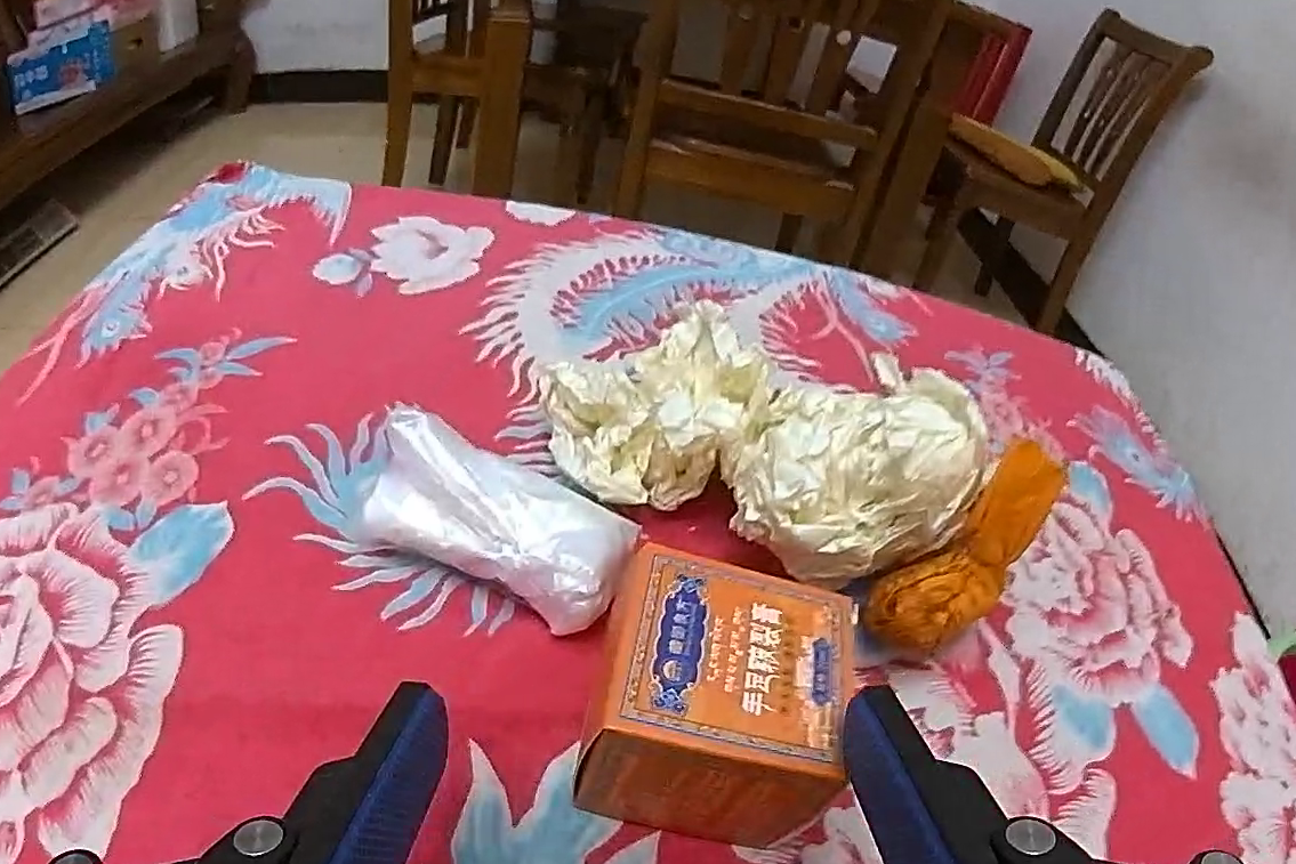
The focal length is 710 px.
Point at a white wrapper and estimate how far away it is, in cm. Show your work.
Pixel: (455, 505)
Endpoints: (466, 573), (520, 465)
Span in the image = √((520 - 466)² + (573 - 465)²) = 121 px
Actual span ≈ 3.1 cm
Depth = focal length · actual span / span in the image = 710 · 3.1 / 121 = 18.2 cm
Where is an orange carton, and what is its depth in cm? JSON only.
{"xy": [727, 669], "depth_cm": 13.0}
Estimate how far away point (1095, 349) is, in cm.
145.8
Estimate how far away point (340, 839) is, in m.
0.07
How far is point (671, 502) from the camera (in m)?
0.20
